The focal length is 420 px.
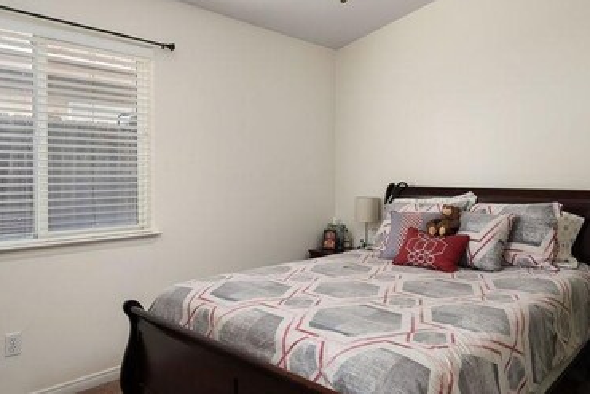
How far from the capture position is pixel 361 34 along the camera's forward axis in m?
3.95

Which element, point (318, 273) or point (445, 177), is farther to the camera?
point (445, 177)

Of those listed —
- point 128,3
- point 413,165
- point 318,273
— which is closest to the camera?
point 318,273

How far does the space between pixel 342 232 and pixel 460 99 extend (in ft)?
5.27

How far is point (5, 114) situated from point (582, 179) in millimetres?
3475

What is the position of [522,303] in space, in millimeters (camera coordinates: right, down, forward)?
(978, 459, 1719)

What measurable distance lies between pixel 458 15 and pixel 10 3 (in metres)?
2.94

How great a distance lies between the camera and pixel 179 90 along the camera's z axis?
3.19 metres

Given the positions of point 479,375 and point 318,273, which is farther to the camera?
point 318,273

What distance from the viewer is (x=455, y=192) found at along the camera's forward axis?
3.18 m

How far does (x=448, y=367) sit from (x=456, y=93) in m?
2.56

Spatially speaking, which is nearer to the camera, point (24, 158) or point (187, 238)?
point (24, 158)

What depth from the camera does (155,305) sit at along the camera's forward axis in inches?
85.0

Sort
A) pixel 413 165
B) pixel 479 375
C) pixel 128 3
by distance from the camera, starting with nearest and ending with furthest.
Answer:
pixel 479 375
pixel 128 3
pixel 413 165

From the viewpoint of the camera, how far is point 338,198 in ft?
14.2

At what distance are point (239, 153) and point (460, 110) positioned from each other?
5.90 feet

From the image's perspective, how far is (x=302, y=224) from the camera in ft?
13.2

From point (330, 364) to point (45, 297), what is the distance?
80.8 inches

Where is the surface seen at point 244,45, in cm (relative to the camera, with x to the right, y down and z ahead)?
(-39, -124, 356)

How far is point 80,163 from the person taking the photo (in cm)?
283

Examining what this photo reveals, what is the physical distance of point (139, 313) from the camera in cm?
211

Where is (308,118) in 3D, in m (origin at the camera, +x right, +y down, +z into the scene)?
(0.15, -0.74, 4.05)

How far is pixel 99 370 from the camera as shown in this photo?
2868 millimetres
